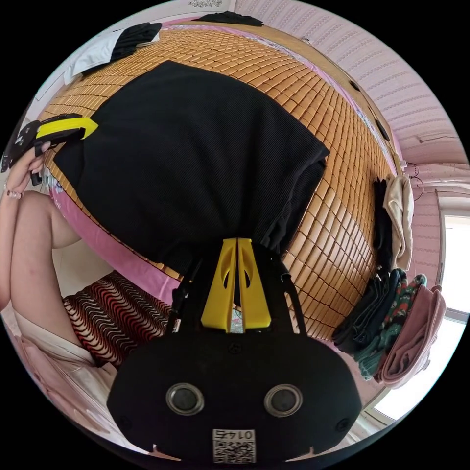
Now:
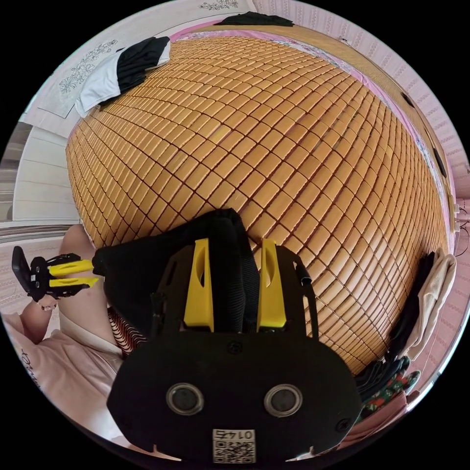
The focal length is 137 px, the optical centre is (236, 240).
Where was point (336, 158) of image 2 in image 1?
[292, 103]
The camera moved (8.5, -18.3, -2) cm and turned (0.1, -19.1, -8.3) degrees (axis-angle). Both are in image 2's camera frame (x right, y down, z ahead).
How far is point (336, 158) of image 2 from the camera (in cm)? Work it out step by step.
Match in image 1: (292, 103)
Lens distortion: too large to triangulate
Depth: about 18.7 cm
